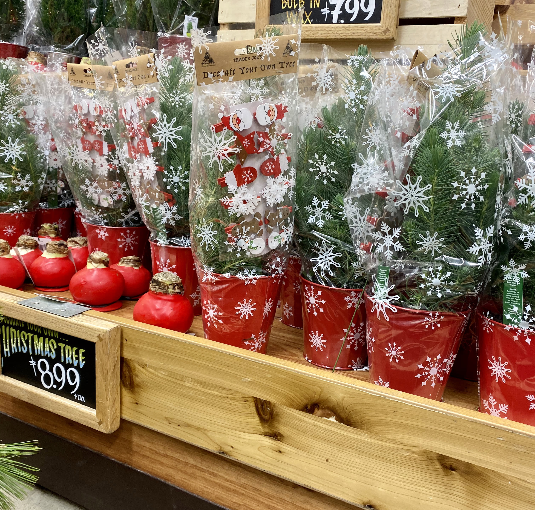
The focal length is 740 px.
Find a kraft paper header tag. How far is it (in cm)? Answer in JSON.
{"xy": [246, 59], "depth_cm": 96.1}
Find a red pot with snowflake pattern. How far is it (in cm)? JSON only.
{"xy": [412, 348], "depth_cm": 95.3}
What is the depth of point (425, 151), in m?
0.910
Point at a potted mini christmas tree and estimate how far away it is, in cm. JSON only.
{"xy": [330, 205], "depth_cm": 104.7}
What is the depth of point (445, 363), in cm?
96.3
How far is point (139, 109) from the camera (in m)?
1.149
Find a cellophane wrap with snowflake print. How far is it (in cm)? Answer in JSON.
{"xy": [243, 186], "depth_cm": 99.9}
